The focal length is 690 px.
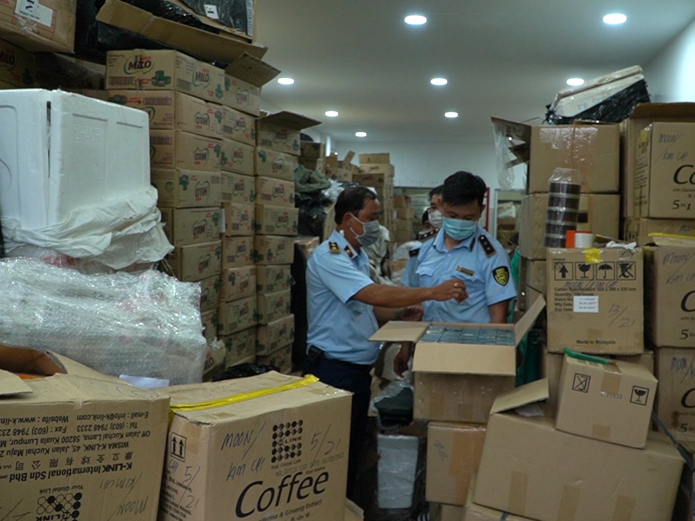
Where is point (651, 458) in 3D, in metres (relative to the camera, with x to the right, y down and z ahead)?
(0.81, 0.53, 1.80)

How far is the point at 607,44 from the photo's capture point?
527 centimetres

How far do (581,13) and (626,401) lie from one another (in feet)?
11.4

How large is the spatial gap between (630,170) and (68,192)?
6.08ft

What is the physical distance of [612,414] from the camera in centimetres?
183

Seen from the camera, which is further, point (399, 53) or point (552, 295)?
point (399, 53)

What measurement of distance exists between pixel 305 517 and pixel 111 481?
40 cm

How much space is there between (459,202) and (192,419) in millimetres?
1690

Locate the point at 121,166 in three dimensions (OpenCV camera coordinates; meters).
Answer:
(-0.72, -0.30, 2.25)

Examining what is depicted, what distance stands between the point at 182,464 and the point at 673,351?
148cm

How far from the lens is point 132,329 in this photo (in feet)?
5.40

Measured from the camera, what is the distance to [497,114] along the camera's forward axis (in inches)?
342

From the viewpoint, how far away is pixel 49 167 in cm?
193

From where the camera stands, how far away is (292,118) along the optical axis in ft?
13.4

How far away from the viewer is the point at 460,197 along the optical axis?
2712mm

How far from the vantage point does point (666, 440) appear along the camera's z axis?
1.92m

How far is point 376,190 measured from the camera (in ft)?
27.9

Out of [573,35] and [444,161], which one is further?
[444,161]

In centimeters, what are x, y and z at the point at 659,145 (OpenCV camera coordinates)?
(100, -37, 215)

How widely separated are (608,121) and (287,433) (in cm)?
221

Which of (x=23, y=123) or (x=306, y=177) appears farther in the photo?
(x=306, y=177)

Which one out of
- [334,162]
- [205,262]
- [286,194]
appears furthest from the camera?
[334,162]

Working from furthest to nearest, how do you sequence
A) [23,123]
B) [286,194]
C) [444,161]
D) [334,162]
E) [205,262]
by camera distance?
1. [444,161]
2. [334,162]
3. [286,194]
4. [205,262]
5. [23,123]
